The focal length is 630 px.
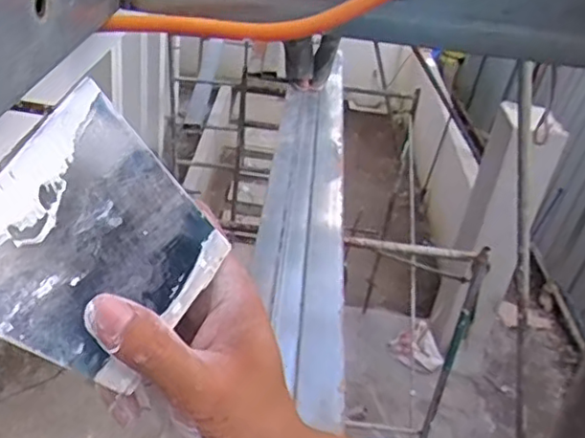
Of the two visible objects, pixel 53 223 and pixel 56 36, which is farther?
pixel 56 36

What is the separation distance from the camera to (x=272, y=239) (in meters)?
2.726

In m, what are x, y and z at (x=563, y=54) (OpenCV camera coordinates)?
(0.332, -0.204, 0.796)

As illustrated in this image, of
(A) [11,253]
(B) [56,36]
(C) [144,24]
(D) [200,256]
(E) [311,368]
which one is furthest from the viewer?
(E) [311,368]

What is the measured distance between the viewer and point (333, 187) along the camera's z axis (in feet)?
9.722

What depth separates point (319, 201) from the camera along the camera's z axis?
2.913 meters

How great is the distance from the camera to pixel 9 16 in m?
0.469

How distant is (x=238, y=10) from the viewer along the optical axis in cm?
74.6

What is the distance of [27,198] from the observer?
9.74 inches

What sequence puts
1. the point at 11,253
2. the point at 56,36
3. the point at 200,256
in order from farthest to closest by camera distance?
the point at 56,36
the point at 200,256
the point at 11,253

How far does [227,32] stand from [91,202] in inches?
19.78

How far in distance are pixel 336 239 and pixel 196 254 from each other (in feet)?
8.221

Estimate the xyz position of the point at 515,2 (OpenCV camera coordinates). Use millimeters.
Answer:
(264, -258, 758)

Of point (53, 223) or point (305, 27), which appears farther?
point (305, 27)

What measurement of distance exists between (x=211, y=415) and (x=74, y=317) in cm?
7.0

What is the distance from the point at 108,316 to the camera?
25.1cm

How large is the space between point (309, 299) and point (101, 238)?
211.4cm

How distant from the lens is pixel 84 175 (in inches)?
10.13

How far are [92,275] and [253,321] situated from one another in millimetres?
75

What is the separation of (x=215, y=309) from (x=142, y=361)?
43 millimetres

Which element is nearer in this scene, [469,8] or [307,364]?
[469,8]

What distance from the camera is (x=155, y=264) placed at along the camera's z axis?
0.270m

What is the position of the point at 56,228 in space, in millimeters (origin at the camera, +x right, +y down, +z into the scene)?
(-98, 4, 252)
